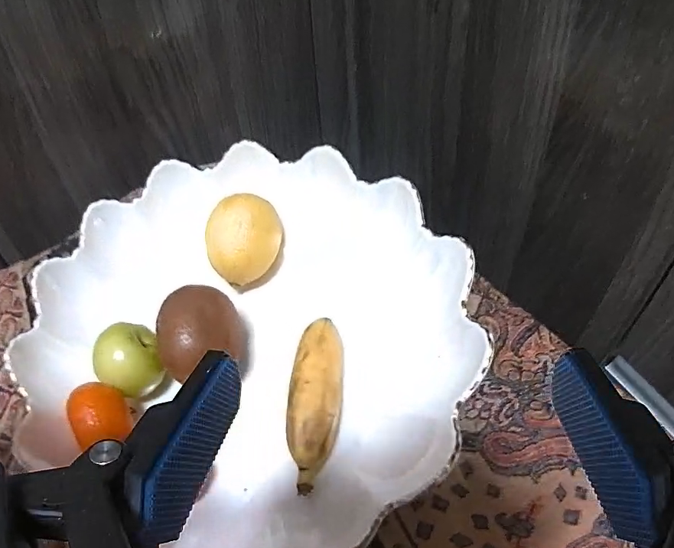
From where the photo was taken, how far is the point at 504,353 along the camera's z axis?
290 millimetres

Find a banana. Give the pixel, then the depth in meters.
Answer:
(317,399), 0.254 meters

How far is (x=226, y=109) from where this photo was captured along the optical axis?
453 millimetres

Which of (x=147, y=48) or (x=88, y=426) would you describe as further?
(x=147, y=48)

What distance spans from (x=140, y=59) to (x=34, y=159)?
0.140 m

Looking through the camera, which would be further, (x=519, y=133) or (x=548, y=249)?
(x=548, y=249)

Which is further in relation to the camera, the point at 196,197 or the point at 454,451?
the point at 196,197

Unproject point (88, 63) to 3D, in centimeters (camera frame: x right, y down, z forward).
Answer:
(-22.5, -17.5, 34.5)

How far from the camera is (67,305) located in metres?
0.285

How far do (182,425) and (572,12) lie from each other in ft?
0.894

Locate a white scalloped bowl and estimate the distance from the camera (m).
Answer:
(389, 250), 0.300 m

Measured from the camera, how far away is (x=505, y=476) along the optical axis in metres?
0.241

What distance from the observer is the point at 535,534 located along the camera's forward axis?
0.711 feet

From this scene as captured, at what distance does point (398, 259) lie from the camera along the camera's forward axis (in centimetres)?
29.5

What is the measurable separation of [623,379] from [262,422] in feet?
0.910

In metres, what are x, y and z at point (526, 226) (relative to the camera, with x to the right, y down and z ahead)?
(0.149, -0.036, 0.349)

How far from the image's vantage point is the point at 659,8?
165 mm

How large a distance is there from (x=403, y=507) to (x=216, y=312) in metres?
0.150

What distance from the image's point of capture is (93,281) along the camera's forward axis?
0.303 meters
